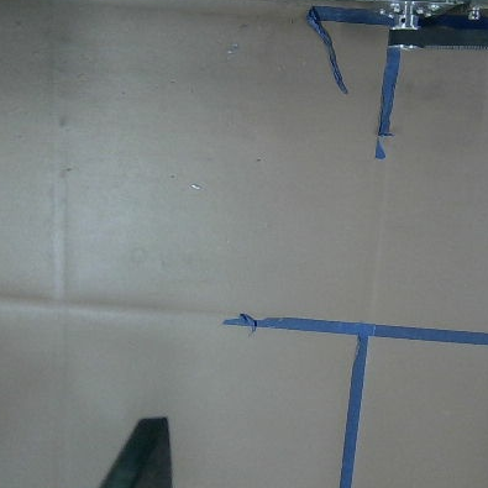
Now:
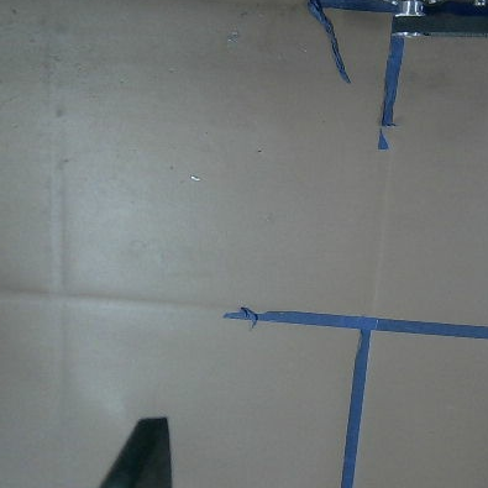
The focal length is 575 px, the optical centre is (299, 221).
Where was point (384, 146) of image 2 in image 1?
[381, 155]
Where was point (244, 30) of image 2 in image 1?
[243, 42]
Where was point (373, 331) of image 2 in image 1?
[371, 337]
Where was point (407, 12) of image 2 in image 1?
[403, 26]
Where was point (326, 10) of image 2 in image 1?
[325, 23]
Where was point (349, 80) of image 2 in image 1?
[346, 91]
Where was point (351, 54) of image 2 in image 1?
[349, 66]
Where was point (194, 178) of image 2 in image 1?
[195, 186]
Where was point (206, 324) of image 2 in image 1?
[206, 330]
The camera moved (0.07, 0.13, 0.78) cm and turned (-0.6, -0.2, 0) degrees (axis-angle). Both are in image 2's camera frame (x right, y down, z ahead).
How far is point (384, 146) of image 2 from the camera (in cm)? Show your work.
In image 1: (381, 155)
Lens distortion: small
Without the rotation = (381, 155) rotated by (0.6, 0.2, 0) degrees = (383, 149)
Parallax in y = 149 - 146 = 3 px, too small to triangulate
Depth ≈ 43.1 cm
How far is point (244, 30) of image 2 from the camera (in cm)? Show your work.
In image 1: (243, 42)
Lens distortion: small
Without the rotation = (243, 42) rotated by (0.6, 0.2, 0) degrees = (245, 35)
Parallax in y = 35 - 30 = 5 px, too small to triangulate
Depth ≈ 41.6 cm
